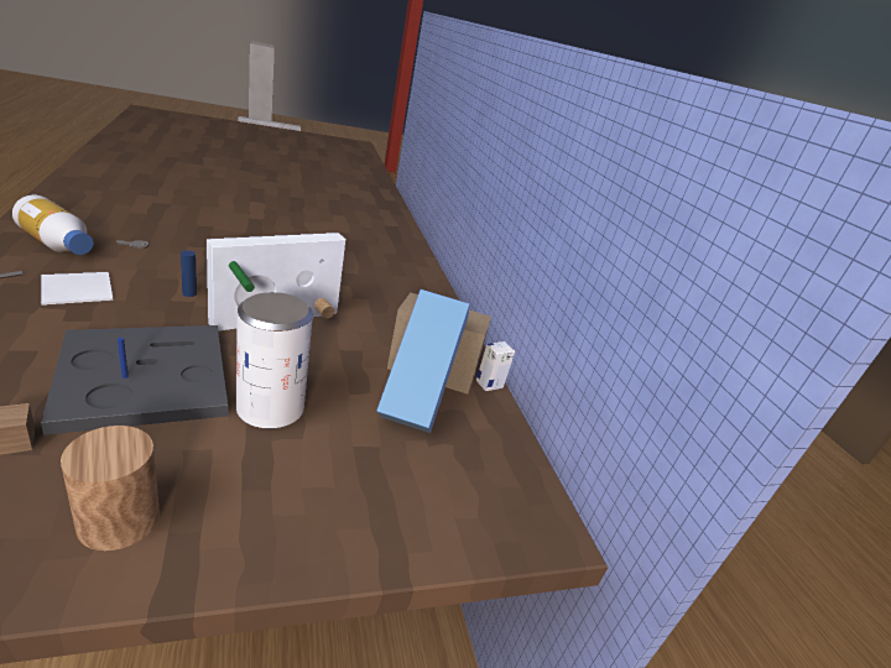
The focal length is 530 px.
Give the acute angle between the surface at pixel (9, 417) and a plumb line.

Roughly 90°.

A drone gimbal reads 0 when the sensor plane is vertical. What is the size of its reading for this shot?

Roughly 30°.

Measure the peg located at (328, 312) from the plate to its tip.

Roughly 0.9 inches.

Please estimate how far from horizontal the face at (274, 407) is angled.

Roughly 90°.

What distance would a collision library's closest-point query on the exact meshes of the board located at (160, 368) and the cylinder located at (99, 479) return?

Roughly 3.1 inches.

